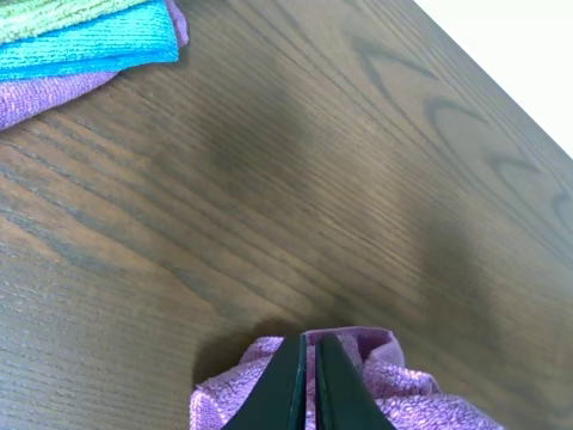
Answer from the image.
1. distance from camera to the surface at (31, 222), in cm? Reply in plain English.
Relative to the camera, the surface at (31, 222) sits at a depth of 19.6 cm.
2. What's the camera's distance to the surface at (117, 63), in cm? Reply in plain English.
The z-distance from the camera to the surface at (117, 63) is 19.8 cm.
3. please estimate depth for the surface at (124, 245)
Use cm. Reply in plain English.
From the lens, the surface at (124, 245) is about 21.6 cm away.
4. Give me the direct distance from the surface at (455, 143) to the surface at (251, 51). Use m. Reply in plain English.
Between the surface at (455, 143) and the surface at (251, 51), the distance is 0.226 m.
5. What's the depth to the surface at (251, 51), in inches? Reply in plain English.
From the lens, the surface at (251, 51) is about 10.9 in away.
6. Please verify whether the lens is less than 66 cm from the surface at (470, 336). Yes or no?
yes
